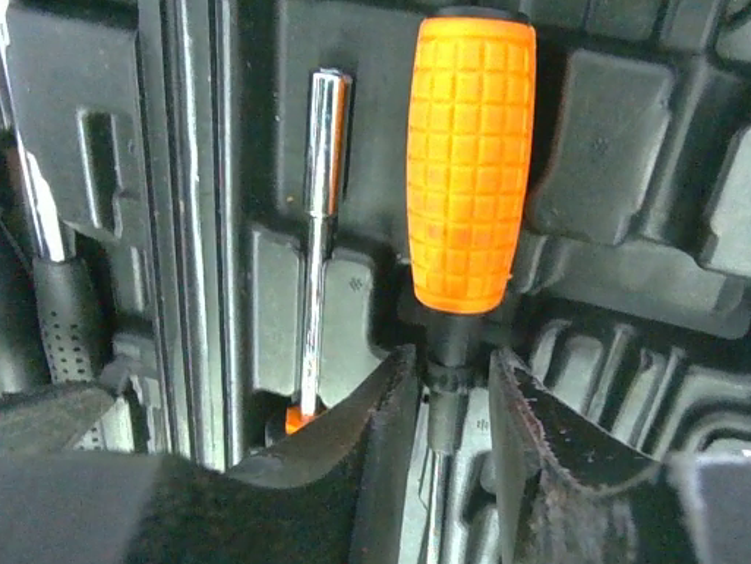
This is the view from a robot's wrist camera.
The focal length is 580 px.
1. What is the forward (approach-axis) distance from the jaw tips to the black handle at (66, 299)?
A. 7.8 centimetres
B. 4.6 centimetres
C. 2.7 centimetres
C. 2.7 centimetres
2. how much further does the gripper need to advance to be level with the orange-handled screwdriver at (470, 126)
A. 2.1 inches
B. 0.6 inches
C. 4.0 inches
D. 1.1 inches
B. 0.6 inches
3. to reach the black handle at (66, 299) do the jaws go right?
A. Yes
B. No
B. No
